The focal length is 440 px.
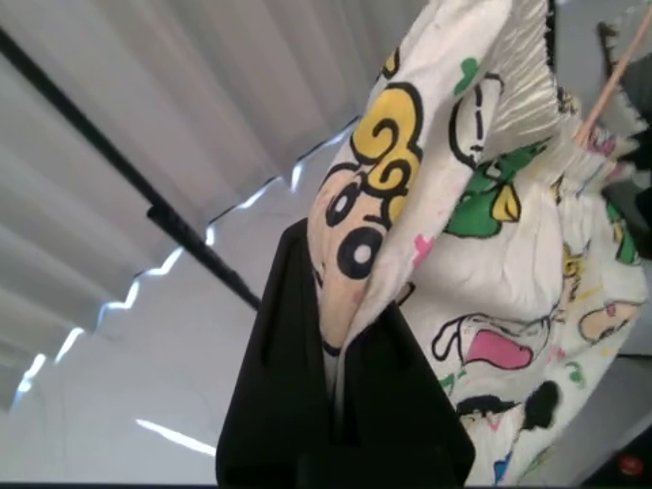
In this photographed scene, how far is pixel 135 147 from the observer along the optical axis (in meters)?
1.328

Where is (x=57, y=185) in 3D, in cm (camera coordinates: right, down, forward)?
(-82.1, -18.2, 126.7)

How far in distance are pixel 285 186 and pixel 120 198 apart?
0.584 metres

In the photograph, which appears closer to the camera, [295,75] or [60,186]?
[60,186]

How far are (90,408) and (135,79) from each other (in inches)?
41.85

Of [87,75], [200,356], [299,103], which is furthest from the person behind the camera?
[299,103]

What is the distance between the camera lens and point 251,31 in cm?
129.5

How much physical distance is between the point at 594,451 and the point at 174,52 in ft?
4.294

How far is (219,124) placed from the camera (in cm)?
143.3

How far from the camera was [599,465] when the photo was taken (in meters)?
0.711

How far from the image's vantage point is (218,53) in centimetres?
128.1

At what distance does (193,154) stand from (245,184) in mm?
245

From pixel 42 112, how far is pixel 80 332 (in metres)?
0.847

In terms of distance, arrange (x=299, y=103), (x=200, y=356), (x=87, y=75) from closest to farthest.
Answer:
(x=87, y=75)
(x=200, y=356)
(x=299, y=103)

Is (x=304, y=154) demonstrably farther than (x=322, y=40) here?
Yes

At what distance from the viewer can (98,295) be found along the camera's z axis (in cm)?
156.4

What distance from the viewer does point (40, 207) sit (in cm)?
128.2

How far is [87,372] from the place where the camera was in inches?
57.94

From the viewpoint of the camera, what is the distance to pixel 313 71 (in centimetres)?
148.8

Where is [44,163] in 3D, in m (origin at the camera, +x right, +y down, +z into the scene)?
(-0.824, -0.237, 1.204)

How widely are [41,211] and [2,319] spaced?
0.426m

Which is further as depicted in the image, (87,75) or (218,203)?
(218,203)

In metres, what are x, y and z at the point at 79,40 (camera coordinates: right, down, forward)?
(-0.635, -0.529, 1.070)
